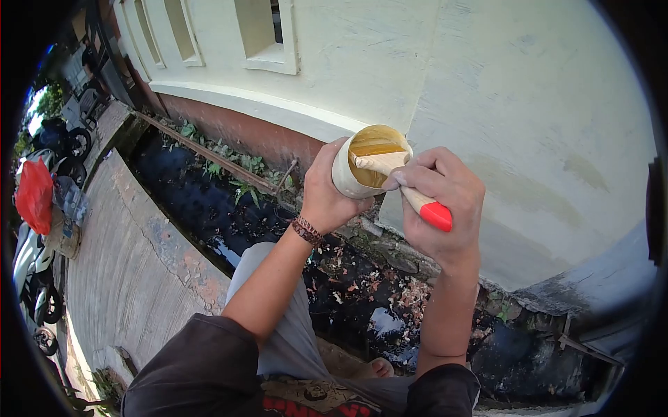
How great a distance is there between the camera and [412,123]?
377mm

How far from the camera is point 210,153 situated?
84.6 cm

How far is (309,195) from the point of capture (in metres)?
0.28

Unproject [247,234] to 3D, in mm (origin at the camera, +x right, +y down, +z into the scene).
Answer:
(-459, 122, 1044)

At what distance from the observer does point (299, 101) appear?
52.5 centimetres

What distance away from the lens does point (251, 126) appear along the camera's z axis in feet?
2.40

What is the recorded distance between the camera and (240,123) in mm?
756

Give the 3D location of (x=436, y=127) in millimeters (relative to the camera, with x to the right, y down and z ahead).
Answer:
(191, -158, 352)

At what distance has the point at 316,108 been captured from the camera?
1.663ft

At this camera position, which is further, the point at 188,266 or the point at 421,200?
the point at 188,266

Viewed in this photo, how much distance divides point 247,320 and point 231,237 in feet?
2.91

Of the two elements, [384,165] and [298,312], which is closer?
[384,165]

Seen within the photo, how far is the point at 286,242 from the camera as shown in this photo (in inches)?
11.21

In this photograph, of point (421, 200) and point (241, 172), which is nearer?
point (421, 200)

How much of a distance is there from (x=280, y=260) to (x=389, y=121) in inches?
14.15

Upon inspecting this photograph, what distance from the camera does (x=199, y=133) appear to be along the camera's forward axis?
3.566ft

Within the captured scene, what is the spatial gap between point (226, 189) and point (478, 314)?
1.59m

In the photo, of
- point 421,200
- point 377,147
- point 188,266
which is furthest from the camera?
point 188,266

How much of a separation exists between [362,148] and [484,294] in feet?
3.25

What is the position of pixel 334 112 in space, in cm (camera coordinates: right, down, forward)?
(-0.3, -24.7, 49.3)

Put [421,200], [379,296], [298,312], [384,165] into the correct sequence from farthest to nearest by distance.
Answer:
[379,296] → [298,312] → [384,165] → [421,200]

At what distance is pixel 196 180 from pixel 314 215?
133.2 centimetres

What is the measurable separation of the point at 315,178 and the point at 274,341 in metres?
0.28
